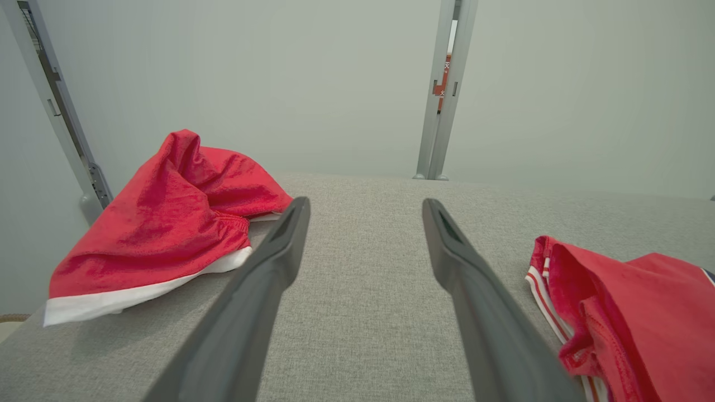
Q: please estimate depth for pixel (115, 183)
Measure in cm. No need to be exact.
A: 83
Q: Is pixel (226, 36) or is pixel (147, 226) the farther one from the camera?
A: pixel (226, 36)
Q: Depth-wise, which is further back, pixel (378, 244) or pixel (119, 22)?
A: pixel (119, 22)
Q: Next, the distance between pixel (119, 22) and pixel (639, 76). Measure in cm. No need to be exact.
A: 130
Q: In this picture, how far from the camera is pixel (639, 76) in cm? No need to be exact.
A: 66
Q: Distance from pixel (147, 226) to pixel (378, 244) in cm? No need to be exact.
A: 22
